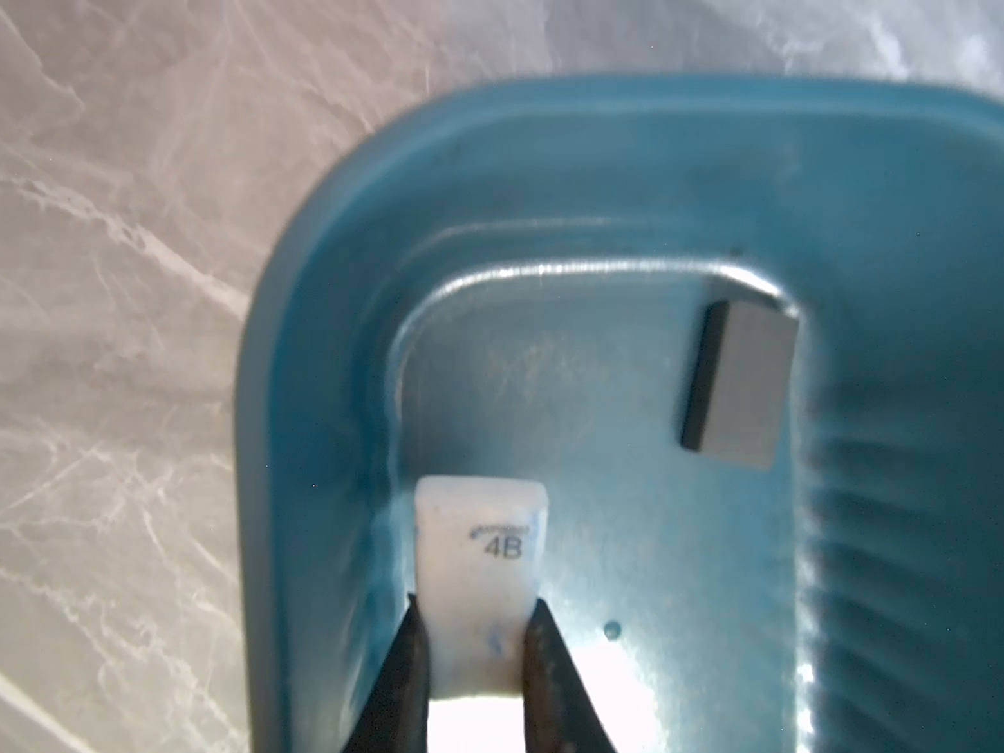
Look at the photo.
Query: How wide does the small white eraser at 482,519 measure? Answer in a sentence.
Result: The real width of the small white eraser at 482,519 is roughly 0.9in.
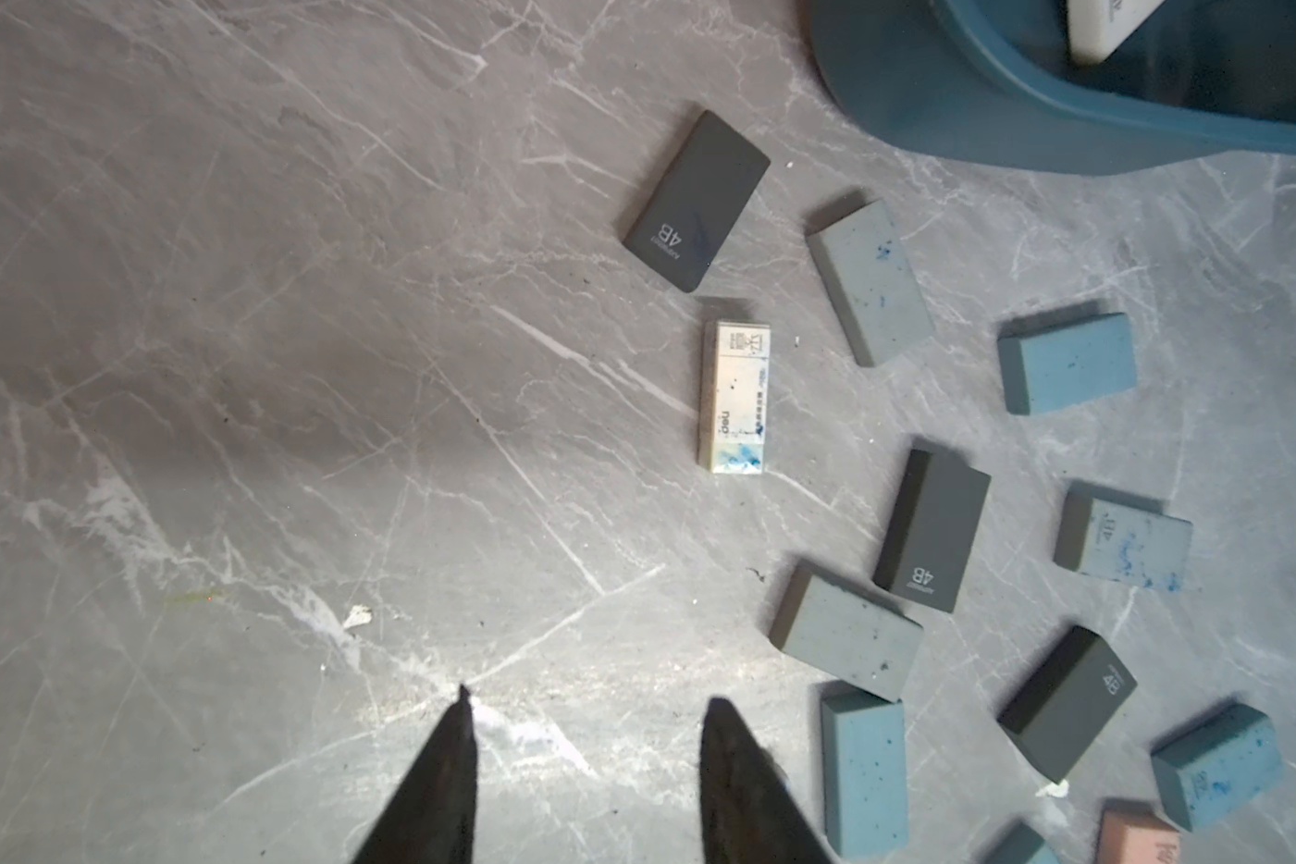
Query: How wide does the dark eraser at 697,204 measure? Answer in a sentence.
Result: The real width of the dark eraser at 697,204 is roughly 1.0in.
